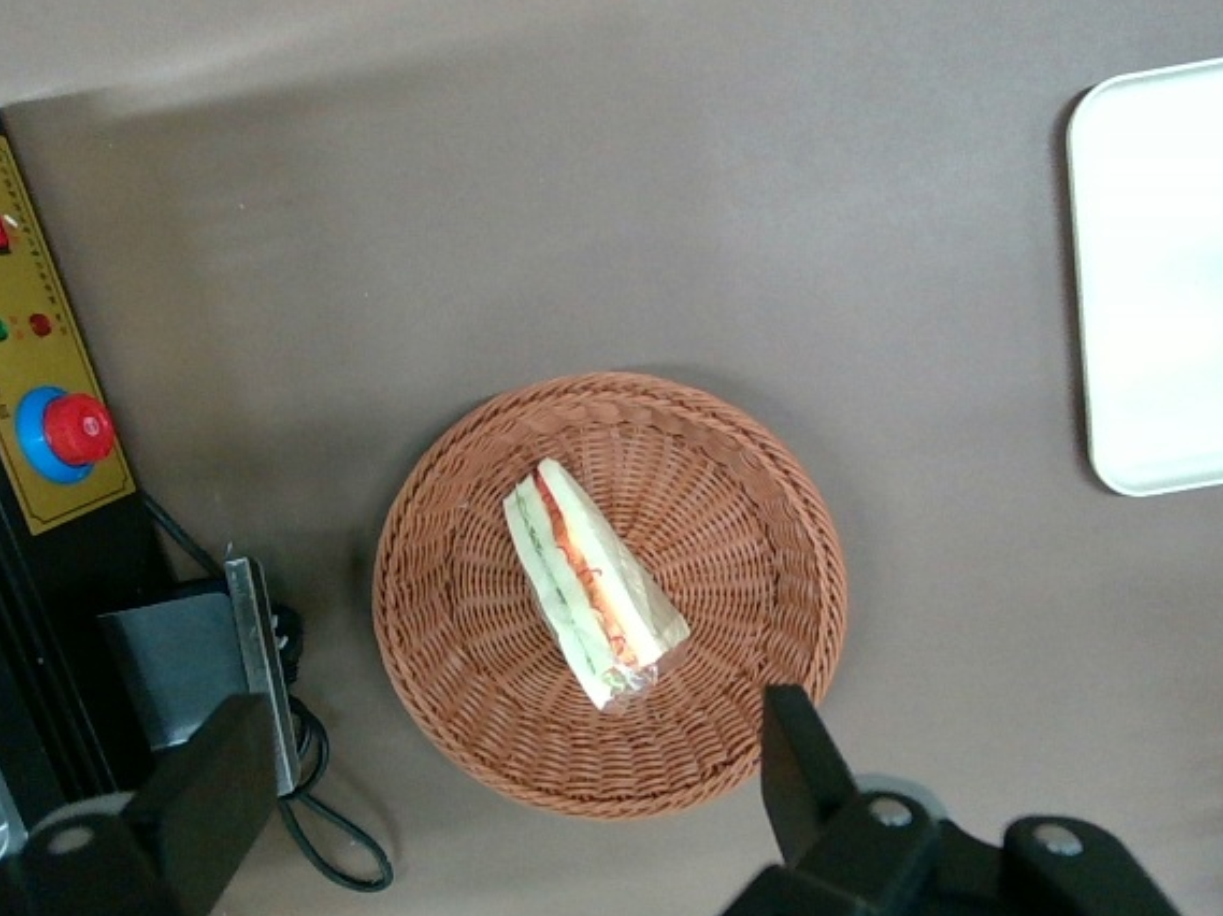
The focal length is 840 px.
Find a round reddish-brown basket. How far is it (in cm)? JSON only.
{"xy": [755, 519], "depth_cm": 54.1}
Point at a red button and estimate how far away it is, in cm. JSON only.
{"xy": [84, 428], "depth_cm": 48.3}
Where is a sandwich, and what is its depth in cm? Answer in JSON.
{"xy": [590, 588], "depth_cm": 46.5}
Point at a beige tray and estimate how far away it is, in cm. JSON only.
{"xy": [1211, 280], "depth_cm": 52.0}
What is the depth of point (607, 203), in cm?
51.9
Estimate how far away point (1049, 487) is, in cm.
55.0
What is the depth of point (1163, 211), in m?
0.51
